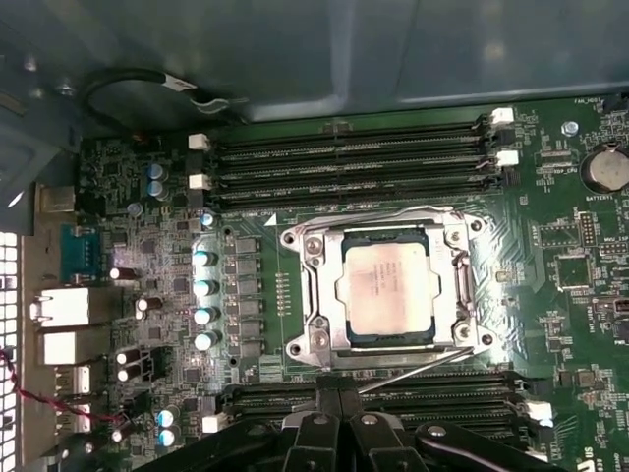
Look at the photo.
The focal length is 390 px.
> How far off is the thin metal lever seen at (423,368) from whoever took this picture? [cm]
18.8 centimetres
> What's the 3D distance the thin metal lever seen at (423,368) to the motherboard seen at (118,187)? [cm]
18.3 centimetres
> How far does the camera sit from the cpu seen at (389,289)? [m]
0.187 metres
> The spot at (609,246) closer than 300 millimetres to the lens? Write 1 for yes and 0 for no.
1
